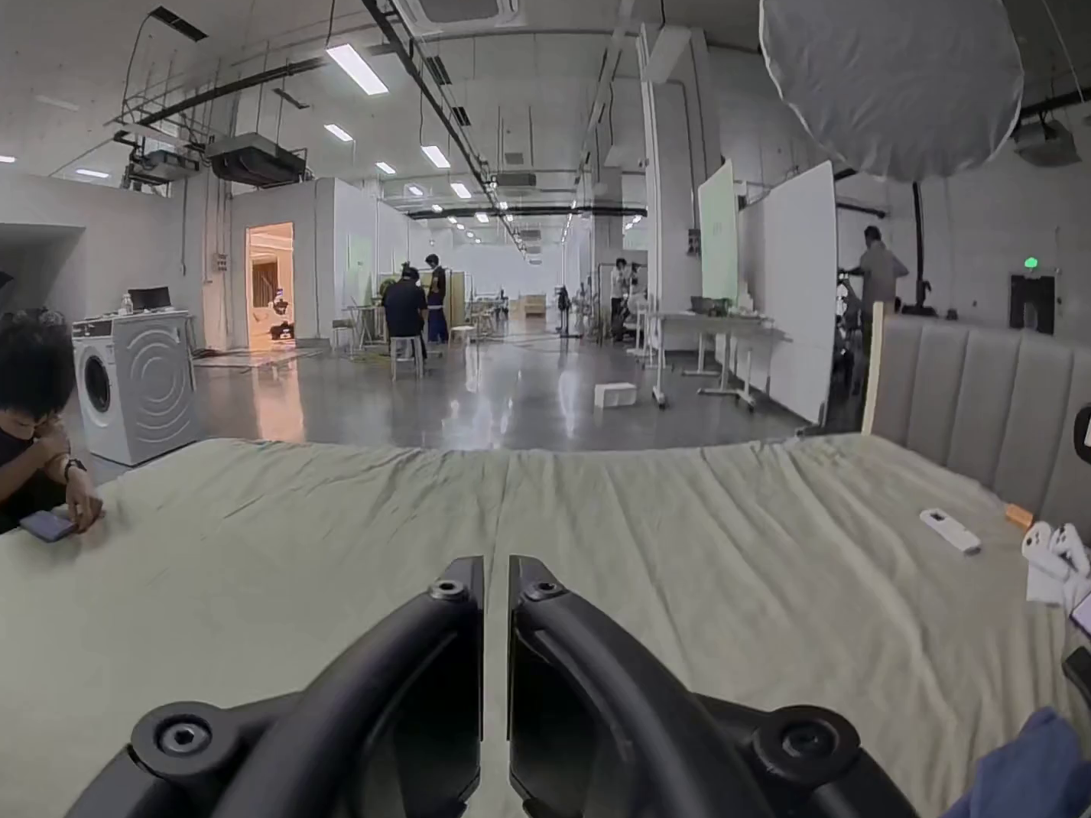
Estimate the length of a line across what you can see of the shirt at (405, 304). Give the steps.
True size ≈ 58.7 cm
Edges: (405, 279), (405, 336)
Size in the image = 336 - 279 = 57 px
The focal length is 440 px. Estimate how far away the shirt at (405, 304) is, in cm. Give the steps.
Distance from the camera = focal length * true size / size in the image = 440 * 58.7 / 57 = 453.1 cm
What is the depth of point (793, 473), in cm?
79.2
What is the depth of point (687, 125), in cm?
522.0
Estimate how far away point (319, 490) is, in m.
0.81
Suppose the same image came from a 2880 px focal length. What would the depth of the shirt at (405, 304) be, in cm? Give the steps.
Distance from the camera = focal length * true size / size in the image = 2880 * 58.7 / 57 = 2965.9 cm
